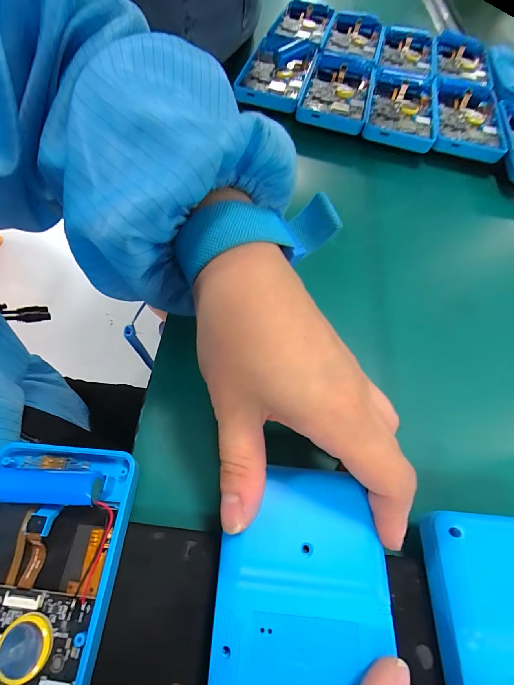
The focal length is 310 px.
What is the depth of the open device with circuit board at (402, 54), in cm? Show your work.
Endpoints: (380, 47), (432, 54)
Physical span ≈ 6.6 cm
Apparent span = √((432 - 380)² + (54 - 47)²) = 52 px
Depth = focal length · physical span / apparent span = 310 · 6.6 / 52 = 39.3 cm
